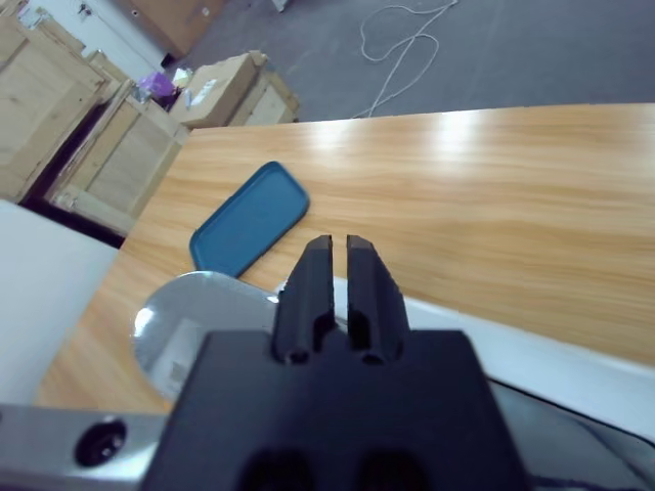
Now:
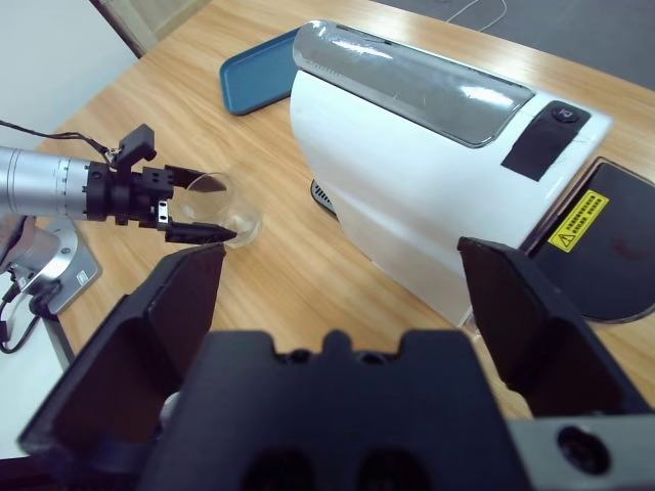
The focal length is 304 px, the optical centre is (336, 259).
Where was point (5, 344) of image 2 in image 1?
out of view
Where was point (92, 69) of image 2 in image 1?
[77, 280]
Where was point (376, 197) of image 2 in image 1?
out of view
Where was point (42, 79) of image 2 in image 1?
[31, 311]
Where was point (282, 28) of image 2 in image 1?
[238, 179]
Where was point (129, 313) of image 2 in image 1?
on the gripper
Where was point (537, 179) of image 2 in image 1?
out of view
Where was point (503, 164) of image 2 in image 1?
out of view
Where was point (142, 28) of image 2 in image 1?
[117, 215]
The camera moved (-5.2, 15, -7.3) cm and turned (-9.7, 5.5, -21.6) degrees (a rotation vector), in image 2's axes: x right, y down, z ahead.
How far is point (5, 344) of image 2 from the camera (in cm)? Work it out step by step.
Match in image 1: out of view, so can't triangulate
Depth ≈ 47.0 cm
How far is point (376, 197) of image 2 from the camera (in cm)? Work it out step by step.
Match in image 1: out of view, so can't triangulate
Depth ≈ 22.8 cm
